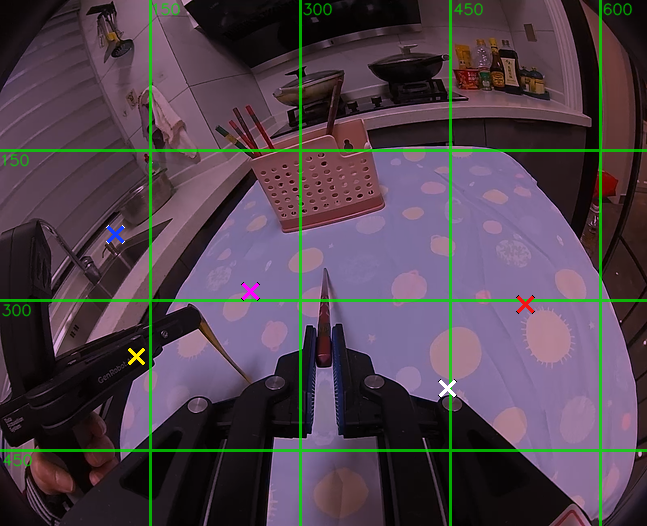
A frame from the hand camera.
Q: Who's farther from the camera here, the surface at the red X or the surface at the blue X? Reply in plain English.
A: I think the surface at the blue X.
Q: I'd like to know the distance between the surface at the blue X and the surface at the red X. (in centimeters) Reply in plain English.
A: About 121.9 cm.
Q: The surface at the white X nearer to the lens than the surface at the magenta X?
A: Yes
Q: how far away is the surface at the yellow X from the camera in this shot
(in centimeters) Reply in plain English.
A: Depth: 9.7 cm.
